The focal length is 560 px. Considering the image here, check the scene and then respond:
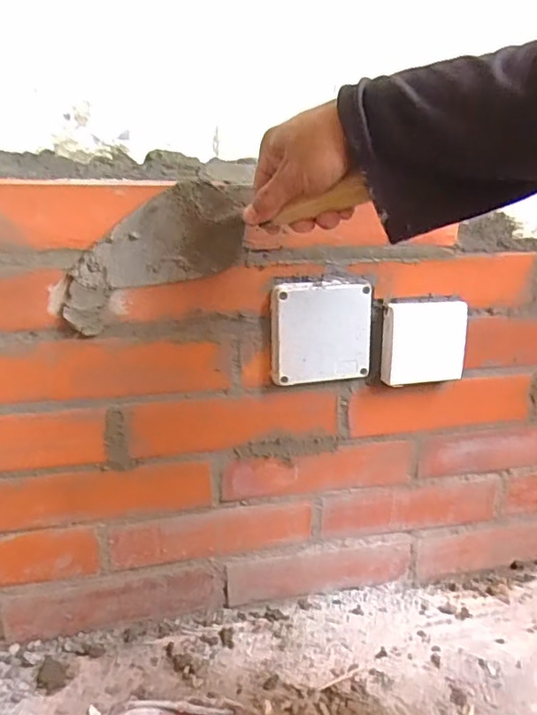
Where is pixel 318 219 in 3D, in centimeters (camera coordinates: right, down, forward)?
(4.1, -11.2, 45.5)

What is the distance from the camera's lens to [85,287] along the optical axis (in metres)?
0.516

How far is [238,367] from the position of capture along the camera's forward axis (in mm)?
577

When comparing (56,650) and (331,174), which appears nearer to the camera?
(331,174)

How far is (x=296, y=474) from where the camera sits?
2.079ft

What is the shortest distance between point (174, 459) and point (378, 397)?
0.747ft

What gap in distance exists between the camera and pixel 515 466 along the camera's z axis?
69.8 centimetres

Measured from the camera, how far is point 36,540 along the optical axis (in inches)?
23.26

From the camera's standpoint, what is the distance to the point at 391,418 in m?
0.628

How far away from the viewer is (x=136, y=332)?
21.37 inches

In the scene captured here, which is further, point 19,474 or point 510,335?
point 510,335

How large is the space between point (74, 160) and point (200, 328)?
191 mm

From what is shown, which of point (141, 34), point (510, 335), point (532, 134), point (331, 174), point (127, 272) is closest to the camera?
point (532, 134)

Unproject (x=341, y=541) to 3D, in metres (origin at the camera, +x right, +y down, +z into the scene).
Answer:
(0.089, 0.222, 0.678)

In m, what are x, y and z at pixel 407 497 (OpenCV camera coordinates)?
(0.169, 0.171, 0.681)

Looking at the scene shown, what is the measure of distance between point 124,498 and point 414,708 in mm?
354

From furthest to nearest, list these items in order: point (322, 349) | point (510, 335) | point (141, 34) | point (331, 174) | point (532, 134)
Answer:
point (510, 335) > point (322, 349) > point (141, 34) > point (331, 174) > point (532, 134)

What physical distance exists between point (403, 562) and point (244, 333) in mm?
368

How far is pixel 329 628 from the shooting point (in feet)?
2.098

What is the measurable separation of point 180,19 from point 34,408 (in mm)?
363

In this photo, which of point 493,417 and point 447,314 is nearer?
point 447,314

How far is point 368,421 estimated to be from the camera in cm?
62.3

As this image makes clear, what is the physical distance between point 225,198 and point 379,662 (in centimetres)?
50.1
